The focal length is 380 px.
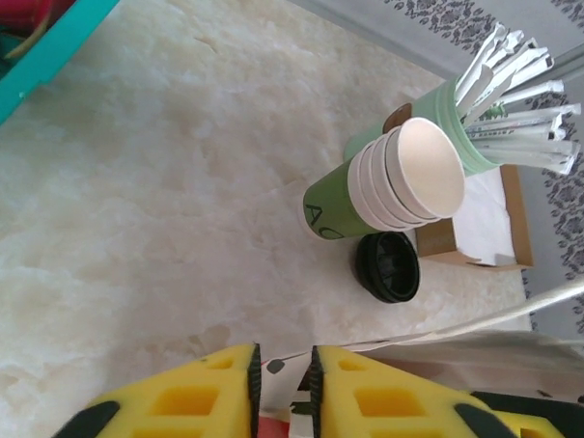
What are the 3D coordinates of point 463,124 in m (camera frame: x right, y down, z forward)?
(0.163, -0.089, 0.362)

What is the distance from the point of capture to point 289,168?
0.434m

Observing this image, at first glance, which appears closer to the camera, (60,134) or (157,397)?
(157,397)

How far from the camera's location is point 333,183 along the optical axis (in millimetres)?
366

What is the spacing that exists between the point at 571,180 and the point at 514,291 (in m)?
0.242

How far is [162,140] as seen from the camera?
13.93 inches

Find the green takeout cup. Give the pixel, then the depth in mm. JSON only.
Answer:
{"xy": [330, 205], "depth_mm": 370}

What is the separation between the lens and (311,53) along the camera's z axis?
50.3cm

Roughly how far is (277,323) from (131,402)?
0.322 meters

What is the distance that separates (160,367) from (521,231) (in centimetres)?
58.0

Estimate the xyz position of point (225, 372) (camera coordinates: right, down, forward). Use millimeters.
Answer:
(-13, 31, 74)

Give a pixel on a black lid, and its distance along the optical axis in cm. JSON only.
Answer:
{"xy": [388, 266], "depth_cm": 46.2}

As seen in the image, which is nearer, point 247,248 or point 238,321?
point 238,321

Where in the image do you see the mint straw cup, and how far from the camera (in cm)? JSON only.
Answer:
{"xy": [458, 135], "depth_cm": 36.6}

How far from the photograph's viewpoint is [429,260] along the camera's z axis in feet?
1.766

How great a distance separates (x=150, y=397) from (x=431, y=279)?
51.8 cm

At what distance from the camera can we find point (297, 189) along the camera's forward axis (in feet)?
1.420

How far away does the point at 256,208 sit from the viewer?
395mm

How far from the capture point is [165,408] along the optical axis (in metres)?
0.067

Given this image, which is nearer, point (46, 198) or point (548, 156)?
point (46, 198)
